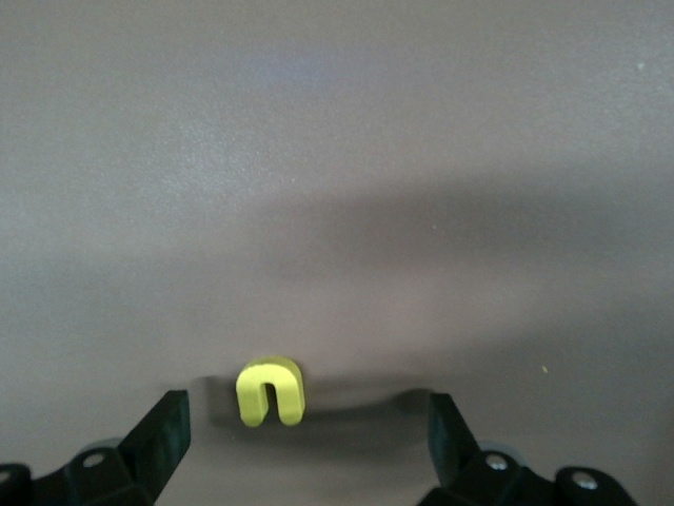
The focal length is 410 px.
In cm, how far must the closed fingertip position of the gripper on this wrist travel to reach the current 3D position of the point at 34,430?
11.5

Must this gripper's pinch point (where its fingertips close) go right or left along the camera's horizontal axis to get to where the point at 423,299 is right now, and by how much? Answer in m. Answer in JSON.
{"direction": "right", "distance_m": 0.041}

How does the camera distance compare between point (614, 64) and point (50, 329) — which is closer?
point (614, 64)

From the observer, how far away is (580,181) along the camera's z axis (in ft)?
0.44

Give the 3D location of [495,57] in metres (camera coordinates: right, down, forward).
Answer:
(0.051, -0.064, 0.132)

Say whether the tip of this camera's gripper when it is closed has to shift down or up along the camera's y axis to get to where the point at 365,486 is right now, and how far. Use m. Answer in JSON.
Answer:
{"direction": "down", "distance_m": 0.030}

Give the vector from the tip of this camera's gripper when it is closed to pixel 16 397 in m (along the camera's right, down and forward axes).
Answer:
(-0.121, -0.002, 0.000)

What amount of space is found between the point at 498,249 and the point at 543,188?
2.5 centimetres

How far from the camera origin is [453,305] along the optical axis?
0.14 metres

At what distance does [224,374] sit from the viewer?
0.509ft

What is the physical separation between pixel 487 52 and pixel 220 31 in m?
0.09

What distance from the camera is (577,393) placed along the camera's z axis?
145 mm

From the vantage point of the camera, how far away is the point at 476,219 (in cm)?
13.9

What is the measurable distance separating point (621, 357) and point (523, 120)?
0.294 ft

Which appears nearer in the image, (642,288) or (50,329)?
(642,288)

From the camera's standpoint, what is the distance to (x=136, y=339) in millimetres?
156

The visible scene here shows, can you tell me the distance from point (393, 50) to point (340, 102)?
2.4 cm

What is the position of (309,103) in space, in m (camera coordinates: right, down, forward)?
(-0.010, -0.051, 0.138)

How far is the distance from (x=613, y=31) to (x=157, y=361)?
0.639 feet

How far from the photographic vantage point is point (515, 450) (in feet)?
0.49

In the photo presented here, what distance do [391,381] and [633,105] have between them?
12.3 cm

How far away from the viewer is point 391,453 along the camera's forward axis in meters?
0.15

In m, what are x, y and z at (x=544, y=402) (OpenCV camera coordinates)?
(0.074, 0.053, 0.146)

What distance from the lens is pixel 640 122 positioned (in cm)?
13.1

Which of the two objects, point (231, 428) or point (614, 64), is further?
point (231, 428)
